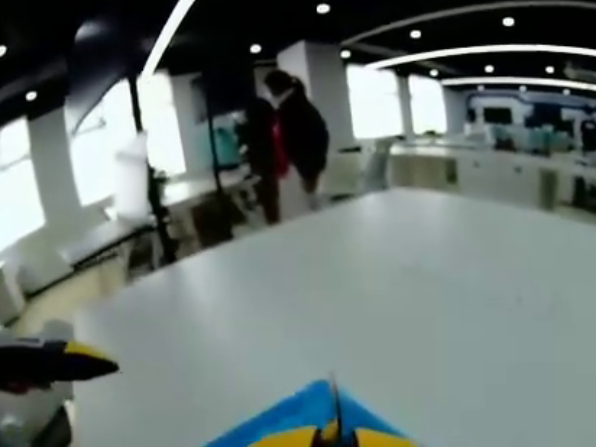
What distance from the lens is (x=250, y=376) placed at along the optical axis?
313 millimetres

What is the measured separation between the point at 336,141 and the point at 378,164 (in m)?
2.347

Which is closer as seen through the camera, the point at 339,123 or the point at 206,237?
the point at 206,237

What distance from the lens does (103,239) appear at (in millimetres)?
709

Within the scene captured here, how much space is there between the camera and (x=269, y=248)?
72.0 cm

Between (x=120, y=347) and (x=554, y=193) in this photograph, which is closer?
(x=120, y=347)

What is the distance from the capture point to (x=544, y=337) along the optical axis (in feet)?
0.869

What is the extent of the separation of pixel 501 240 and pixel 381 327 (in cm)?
40.4

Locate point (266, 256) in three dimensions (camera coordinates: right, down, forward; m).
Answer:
(-0.068, 0.072, 0.667)

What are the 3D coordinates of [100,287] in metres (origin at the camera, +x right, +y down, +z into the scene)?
(-2.086, 0.552, 2.681)

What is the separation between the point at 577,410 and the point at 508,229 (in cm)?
55.4

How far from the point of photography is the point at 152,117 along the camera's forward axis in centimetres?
353.0

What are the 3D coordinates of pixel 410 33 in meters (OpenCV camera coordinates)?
(1.549, -2.974, 3.793)

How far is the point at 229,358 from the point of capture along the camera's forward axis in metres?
0.351

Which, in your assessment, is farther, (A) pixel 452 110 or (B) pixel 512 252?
(A) pixel 452 110

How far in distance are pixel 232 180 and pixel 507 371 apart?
2.257m

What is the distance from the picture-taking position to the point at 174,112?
12.000 feet

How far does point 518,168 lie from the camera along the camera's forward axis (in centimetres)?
200.8

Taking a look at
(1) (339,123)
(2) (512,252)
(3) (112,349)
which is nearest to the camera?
(3) (112,349)

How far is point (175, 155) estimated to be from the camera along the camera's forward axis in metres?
3.772

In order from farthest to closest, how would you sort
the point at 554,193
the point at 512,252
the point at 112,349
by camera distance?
the point at 554,193 > the point at 512,252 > the point at 112,349

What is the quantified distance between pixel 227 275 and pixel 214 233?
2.070 m

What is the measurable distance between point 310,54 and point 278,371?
4.232 m
